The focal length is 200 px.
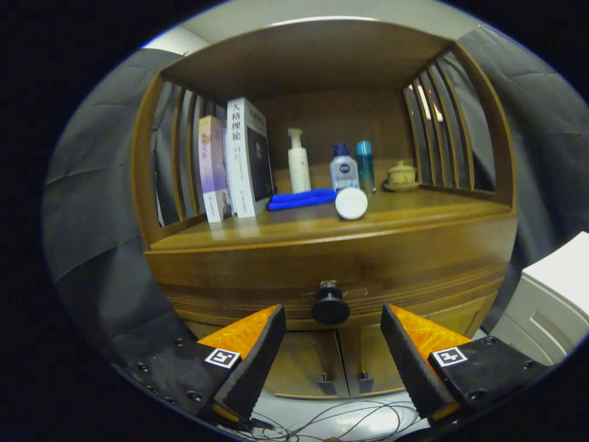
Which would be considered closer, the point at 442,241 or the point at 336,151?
the point at 442,241

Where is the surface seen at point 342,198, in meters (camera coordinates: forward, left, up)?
(0.219, -0.052, 0.029)

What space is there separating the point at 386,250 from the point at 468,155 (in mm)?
271

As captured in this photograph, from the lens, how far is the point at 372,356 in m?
0.233

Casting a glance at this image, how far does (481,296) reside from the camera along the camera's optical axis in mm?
179

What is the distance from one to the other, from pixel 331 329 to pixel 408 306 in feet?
0.353

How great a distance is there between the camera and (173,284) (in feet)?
0.822

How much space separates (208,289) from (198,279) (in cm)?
2.1

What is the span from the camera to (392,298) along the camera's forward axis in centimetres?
20.2

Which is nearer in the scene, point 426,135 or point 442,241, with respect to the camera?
point 442,241

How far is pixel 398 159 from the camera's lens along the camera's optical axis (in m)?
0.483

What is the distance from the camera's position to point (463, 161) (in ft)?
0.888

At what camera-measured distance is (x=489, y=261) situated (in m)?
0.165

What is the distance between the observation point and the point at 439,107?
0.275 metres

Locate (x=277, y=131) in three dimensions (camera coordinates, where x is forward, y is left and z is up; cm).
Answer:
(51.9, 6.0, 29.0)

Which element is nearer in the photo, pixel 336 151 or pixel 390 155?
pixel 336 151

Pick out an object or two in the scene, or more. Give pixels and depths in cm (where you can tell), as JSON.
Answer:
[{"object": "lidded cup", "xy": [402, 175], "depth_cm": 40.4}, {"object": "white box", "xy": [565, 288]}, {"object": "countertop", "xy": [429, 212], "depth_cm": 20.6}, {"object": "white round jar", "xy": [351, 203], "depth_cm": 21.8}, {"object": "blue cloth", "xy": [302, 199], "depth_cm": 38.8}, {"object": "blue-capped bottle", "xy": [344, 172], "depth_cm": 41.2}]

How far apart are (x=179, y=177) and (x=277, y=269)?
0.287m
